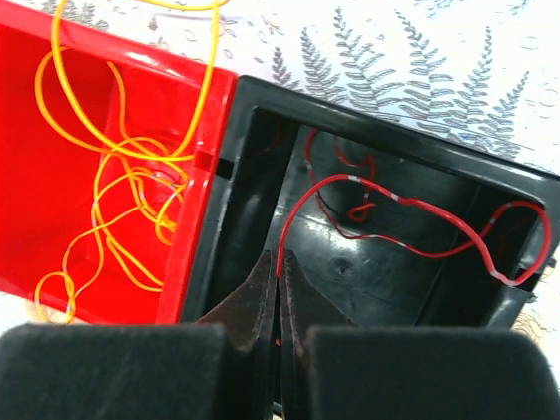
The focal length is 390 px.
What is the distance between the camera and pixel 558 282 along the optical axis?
199mm

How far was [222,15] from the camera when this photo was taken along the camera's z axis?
0.214m

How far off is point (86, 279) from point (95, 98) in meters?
0.116

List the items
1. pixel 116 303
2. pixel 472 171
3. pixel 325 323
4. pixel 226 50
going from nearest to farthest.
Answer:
pixel 325 323
pixel 472 171
pixel 226 50
pixel 116 303

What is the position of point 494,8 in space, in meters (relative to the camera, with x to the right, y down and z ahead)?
(0.100, -0.094, 0.179)

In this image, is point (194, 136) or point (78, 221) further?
point (78, 221)

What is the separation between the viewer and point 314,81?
20.9 cm

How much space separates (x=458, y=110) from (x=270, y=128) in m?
0.099

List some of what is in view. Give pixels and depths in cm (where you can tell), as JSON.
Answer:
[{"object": "red cable", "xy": [445, 212]}, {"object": "black bin", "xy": [253, 185], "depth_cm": 17.2}]

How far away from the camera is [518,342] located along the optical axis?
0.033 m

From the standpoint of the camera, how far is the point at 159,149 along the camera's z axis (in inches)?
9.46

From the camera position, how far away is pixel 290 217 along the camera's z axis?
22.1 cm

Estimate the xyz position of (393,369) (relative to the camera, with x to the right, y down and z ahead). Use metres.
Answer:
(0.009, 0.013, 0.032)

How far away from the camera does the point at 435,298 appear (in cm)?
20.3

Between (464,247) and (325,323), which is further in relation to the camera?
(464,247)

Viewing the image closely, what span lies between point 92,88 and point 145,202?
0.074m

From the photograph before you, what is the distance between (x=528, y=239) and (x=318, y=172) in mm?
113

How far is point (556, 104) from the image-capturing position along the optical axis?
181 millimetres
